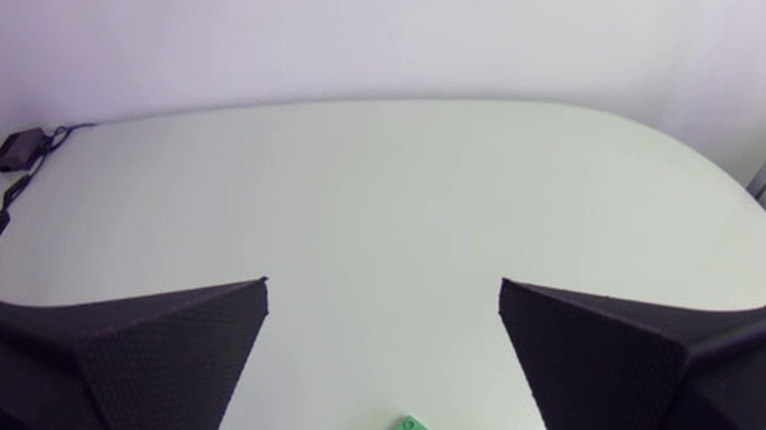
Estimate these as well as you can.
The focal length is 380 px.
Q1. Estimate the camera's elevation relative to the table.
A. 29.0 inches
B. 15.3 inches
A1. B

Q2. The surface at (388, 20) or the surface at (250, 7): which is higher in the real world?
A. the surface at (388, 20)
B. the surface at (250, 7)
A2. B

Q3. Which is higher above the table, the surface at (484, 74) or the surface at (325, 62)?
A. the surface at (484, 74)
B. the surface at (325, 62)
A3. B

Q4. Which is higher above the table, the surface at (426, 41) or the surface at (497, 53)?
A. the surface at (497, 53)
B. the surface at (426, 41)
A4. B

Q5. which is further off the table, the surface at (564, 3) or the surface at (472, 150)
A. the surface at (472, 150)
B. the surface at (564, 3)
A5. B

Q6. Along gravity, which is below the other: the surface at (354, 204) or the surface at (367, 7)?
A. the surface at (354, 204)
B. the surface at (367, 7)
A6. A

